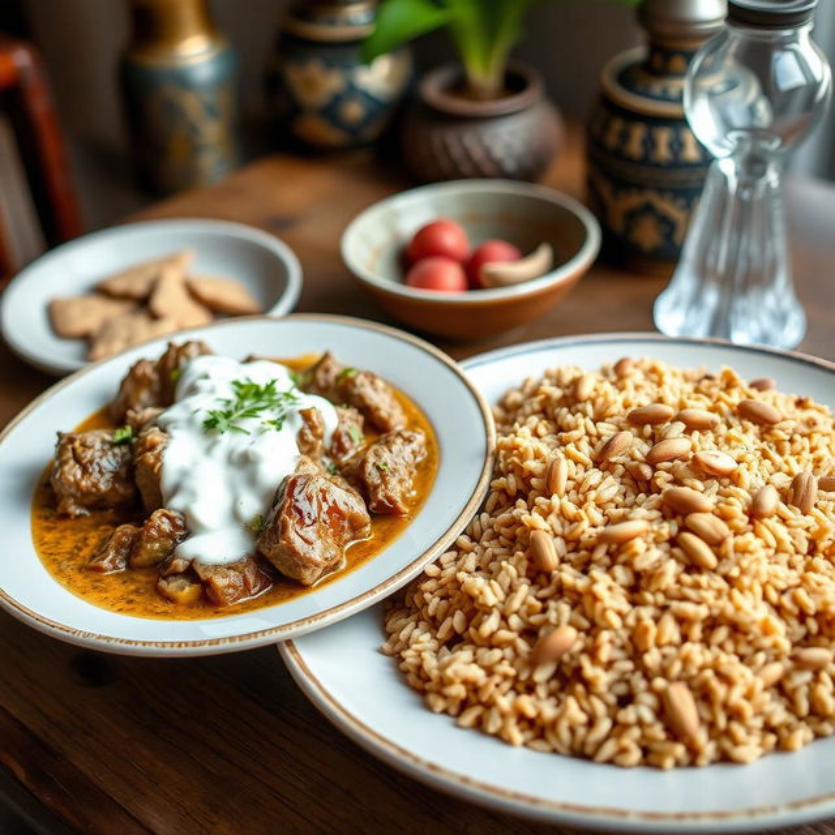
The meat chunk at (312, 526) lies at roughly 61 cm from the camera.
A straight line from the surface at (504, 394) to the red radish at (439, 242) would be 15 cm long.
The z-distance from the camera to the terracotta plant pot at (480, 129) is 93 cm.
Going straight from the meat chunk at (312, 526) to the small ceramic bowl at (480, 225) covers 32 cm.
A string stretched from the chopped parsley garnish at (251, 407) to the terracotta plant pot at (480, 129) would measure 34 cm.
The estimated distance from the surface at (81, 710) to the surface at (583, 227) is 38 cm.
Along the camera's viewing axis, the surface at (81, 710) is 63 cm out.
